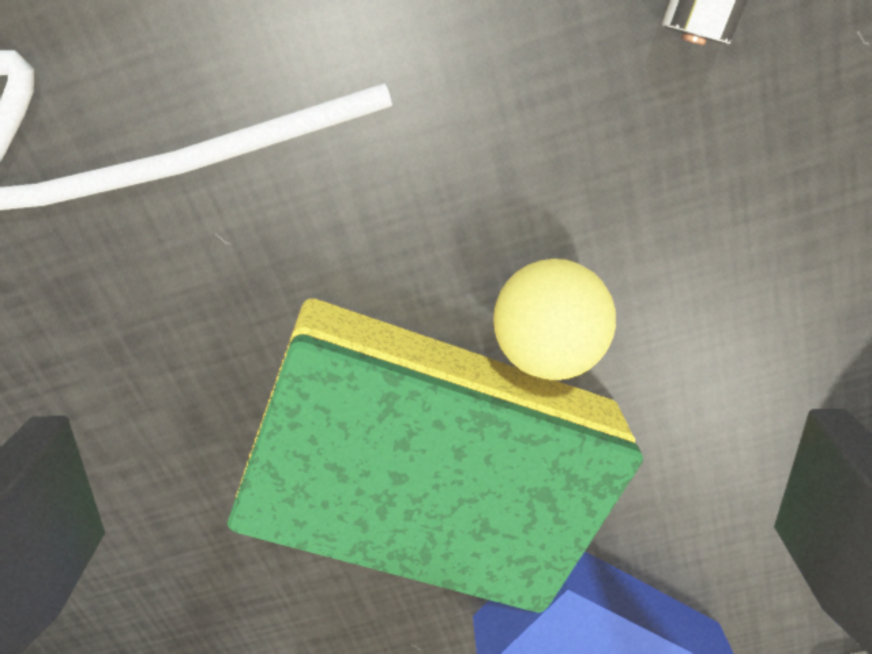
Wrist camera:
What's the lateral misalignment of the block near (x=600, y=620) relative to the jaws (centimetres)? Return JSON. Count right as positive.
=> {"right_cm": 4.7}
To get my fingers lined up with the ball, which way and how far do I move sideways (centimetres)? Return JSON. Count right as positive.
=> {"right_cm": 2.5}
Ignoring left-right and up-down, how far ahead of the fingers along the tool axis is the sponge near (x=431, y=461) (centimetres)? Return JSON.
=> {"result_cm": 5.1}
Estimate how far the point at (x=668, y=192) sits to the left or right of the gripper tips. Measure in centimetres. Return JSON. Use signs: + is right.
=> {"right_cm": 5.5}
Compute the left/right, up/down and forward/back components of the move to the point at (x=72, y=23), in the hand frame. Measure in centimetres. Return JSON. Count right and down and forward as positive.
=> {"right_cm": -7.6, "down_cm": -5.4, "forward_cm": 7.8}
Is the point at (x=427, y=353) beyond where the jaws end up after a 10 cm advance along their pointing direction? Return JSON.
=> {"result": false}
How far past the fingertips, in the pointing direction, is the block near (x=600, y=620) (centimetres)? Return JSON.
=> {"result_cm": 5.5}
